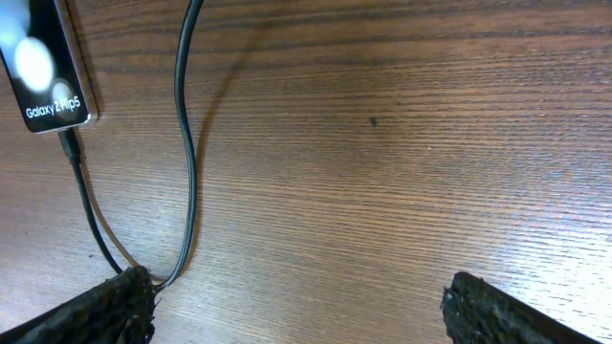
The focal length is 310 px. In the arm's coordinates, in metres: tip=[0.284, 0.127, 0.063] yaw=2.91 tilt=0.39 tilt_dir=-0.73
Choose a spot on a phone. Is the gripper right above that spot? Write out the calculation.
Phone: pixel (39, 47)
Going straight down, the gripper lands at: (352, 206)
Gap right in the picture ≈ -0.209 m
Gap up in the picture ≈ 0.086 m
Picture right, in the arm's axes = (cos(yaw), sin(yaw)) = (cos(2.91), sin(2.91)) = (-0.973, 0.230)
Picture up, in the arm's axes = (-sin(yaw), cos(yaw)) = (-0.230, -0.973)
Move = gap right · picture right + gap up · picture up = -0.209 · (-0.973, 0.230) + 0.086 · (-0.230, -0.973) = (0.184, -0.132) m
Goal = tip + move = (0.284, 0.127) + (0.184, -0.132) = (0.468, -0.005) m
Distance to move = √(0.184² + (-0.132)²) = 0.226 m
Lined up (within 0.02 m)? 0.226 ≥ 0.02, so no
